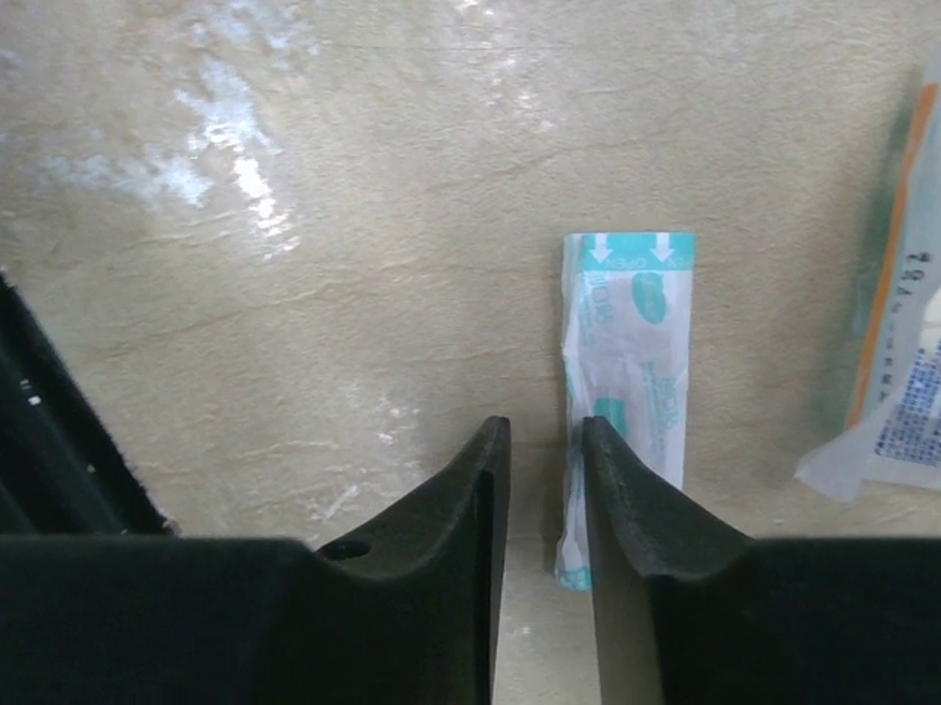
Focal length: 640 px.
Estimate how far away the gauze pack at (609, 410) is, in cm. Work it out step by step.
Actual size ≈ 2.7 cm
Edge pixels: (568, 409), (686, 412)
Apparent size = √((686 - 568)² + (412 - 409)²) = 118 px
Distance = focal length × actual size / apparent size = 640 × 2.7 / 118 = 14.6 cm
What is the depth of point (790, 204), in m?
0.15
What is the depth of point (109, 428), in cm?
14.8
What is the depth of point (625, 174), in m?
0.14
